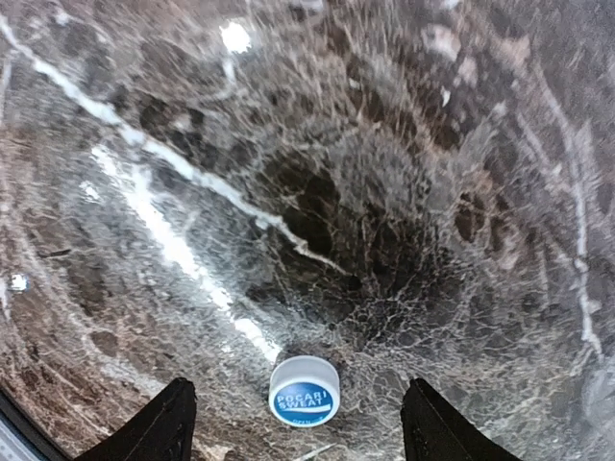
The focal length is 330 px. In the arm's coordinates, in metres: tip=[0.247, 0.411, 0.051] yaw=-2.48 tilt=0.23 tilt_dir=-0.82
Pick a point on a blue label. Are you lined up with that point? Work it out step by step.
Blue label: pixel (304, 403)
Spot straight below the gripper: (301, 336)
Error right in the image ≈ 0.002 m
Error up in the image ≈ -0.024 m
Image right, in the arm's axes = (cos(yaw), sin(yaw)) = (cos(-2.48), sin(-2.48)) = (-0.789, -0.614)
Image up, in the arm's axes = (-sin(yaw), cos(yaw)) = (0.614, -0.789)
Move = error right × image right + error up × image up = 0.002 × (-0.789, -0.614) + (-0.024) × (0.614, -0.789) = (-0.016, 0.018) m
Goal = tip + move = (0.247, 0.411) + (-0.016, 0.018) = (0.231, 0.429) m
Distance to move = √((-0.016)² + 0.018²) = 0.024 m
Lined up (within 0.02 m)? 0.024 ≥ 0.02, so no
